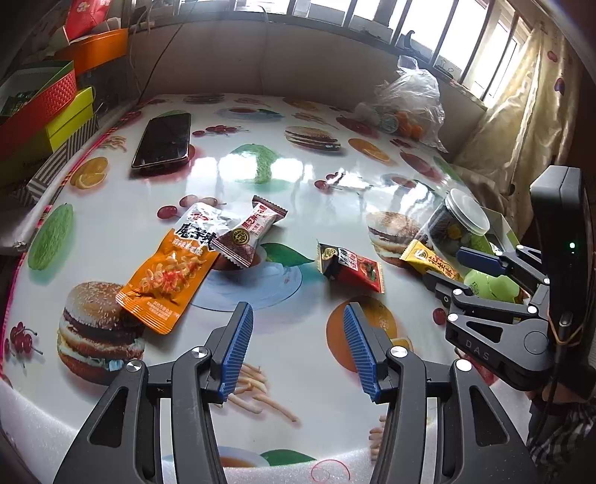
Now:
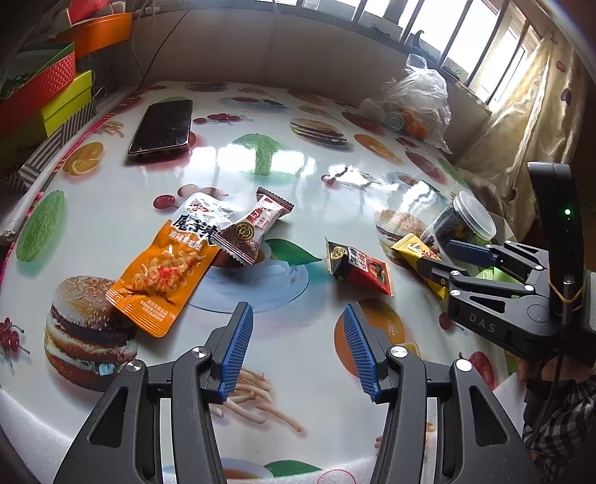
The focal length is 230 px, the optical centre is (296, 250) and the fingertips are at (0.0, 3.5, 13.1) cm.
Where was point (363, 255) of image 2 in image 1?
[353, 255]
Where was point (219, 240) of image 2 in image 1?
[218, 246]
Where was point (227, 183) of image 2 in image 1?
[224, 193]
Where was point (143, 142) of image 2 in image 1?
[146, 156]
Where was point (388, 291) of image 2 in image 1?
[378, 288]
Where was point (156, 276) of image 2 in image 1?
[161, 280]
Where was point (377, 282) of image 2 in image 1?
[367, 280]
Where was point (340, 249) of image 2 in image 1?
[331, 250]
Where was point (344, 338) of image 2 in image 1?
[343, 338]
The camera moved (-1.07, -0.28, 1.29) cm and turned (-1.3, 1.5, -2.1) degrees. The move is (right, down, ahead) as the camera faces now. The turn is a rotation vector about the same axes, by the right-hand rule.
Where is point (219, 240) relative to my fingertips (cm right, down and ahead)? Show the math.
Same point in image 1: (218, 246)
Lens distortion: small
With the camera's turn undone = (218, 246) rotated by (1.3, -1.5, 2.1) degrees = (211, 238)
Disparity in x = 211 - 219 = -8 px, too small to triangulate
Depth ≈ 15.5 cm
Right of the camera ≈ -5.4 cm
Down from the camera ≈ -0.7 cm
Offset = (right, down, depth) - fingertips = (-5.4, -0.7, 15.5) - (0.0, 3.5, 13.1) = (-5.4, -4.2, 2.4) cm
Would the fingertips close on that exact spot? no
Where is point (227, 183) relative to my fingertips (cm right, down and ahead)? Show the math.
Same point in image 1: (224, 193)
Lens distortion: small
With the camera's turn undone = (224, 193) rotated by (1.3, -1.5, 2.1) degrees = (219, 184)
Disparity in x = 219 - 227 = -8 px, too small to triangulate
Depth ≈ 20.8 cm
Right of the camera ≈ -6.7 cm
Down from the camera ≈ -6.4 cm
Offset = (right, down, depth) - fingertips = (-6.7, -6.4, 20.8) - (0.0, 3.5, 13.1) = (-6.7, -9.9, 7.7) cm
Would the fingertips close on that exact spot? no
